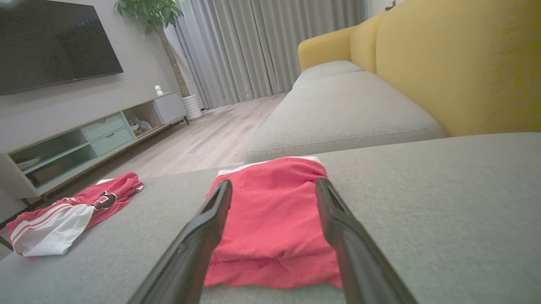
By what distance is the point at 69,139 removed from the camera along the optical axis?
1798 millimetres

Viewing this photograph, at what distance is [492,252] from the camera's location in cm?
16.5

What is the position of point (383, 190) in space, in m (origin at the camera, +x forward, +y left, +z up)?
(0.261, -0.143, -0.027)

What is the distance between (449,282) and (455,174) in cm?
16.4

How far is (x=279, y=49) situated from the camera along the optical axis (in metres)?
3.302

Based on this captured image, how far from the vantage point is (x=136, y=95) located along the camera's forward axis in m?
2.641

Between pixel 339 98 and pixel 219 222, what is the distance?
2.667ft

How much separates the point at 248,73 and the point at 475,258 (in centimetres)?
385.1

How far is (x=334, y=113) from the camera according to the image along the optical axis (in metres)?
0.643

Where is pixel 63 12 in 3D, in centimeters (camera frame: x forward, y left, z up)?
(181.6, 196.2, 148.6)

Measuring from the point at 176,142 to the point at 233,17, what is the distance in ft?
7.511

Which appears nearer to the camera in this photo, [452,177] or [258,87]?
[452,177]

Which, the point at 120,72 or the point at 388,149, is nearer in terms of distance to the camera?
the point at 388,149

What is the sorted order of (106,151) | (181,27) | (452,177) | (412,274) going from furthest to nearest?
1. (181,27)
2. (106,151)
3. (452,177)
4. (412,274)

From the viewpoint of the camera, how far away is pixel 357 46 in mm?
1885

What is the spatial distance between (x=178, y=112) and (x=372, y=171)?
302.9cm

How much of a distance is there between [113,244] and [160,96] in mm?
2742

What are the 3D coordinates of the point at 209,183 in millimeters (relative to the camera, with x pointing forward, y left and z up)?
(406, 119, -28)

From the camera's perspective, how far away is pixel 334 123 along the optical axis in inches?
23.53

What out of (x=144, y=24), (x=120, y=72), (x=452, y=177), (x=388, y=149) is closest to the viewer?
(x=452, y=177)

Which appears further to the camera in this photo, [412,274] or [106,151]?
[106,151]

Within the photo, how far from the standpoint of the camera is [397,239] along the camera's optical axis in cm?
19.8

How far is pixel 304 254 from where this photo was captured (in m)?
0.180
